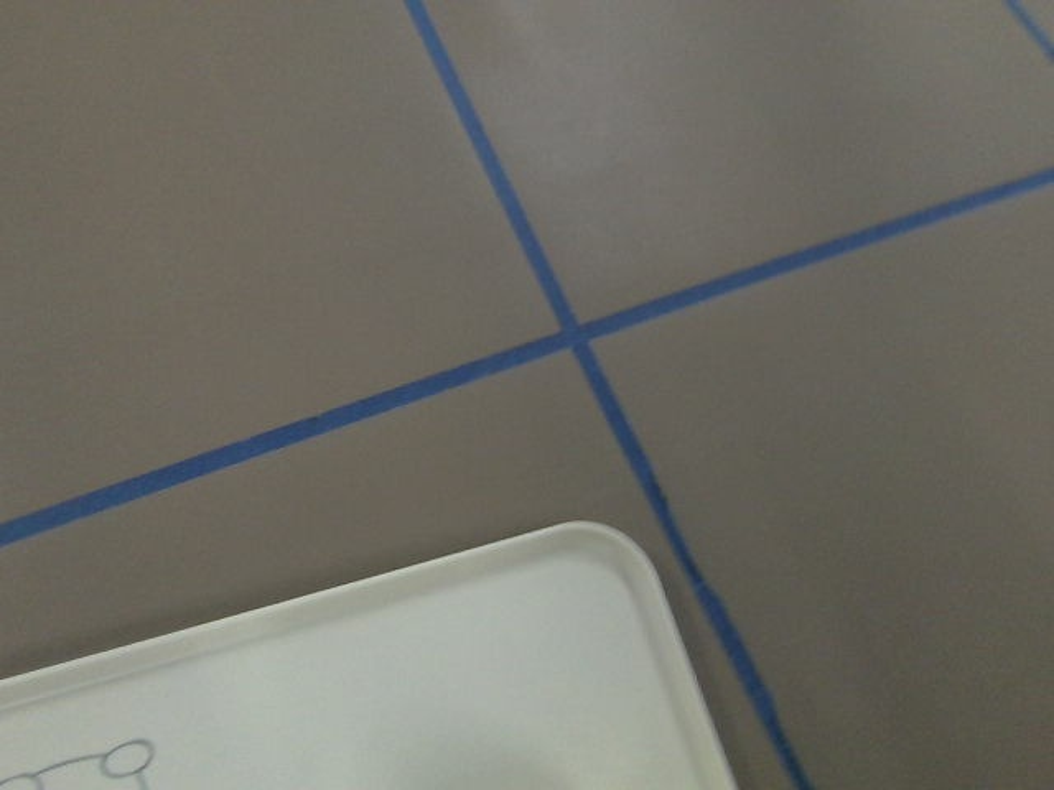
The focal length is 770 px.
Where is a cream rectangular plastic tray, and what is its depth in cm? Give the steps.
Position in the image: (511, 665)
Opposite edges: (94, 655), (684, 655)
Apparent size = 684 - 94 = 590 px
Actual size ~ 24.1 cm
Distance = focal length * actual size / apparent size = 770 * 24.1 / 590 = 31.5 cm
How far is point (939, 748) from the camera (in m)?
0.342
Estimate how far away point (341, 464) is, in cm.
35.1
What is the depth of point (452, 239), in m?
0.399
